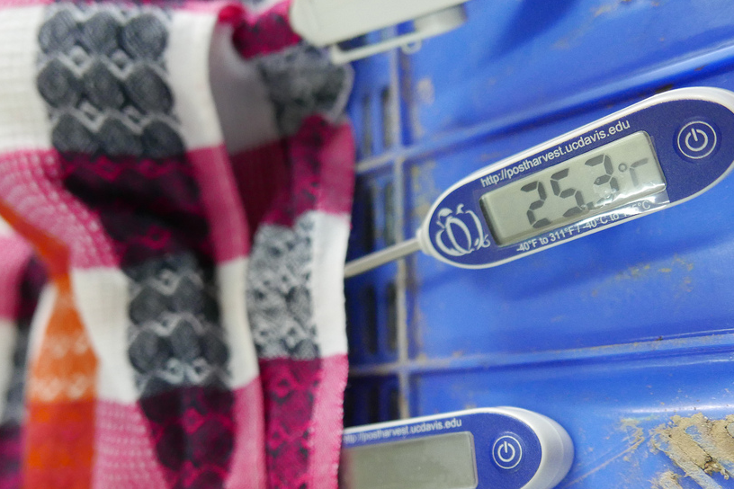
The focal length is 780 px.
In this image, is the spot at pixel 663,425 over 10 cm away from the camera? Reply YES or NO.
YES
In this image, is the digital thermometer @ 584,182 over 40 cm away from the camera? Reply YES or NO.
NO
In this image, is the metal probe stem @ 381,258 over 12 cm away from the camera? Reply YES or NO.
YES
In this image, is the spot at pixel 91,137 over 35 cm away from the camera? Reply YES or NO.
NO
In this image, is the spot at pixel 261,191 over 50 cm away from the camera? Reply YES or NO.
NO
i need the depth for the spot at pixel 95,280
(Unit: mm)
approximately 218 mm
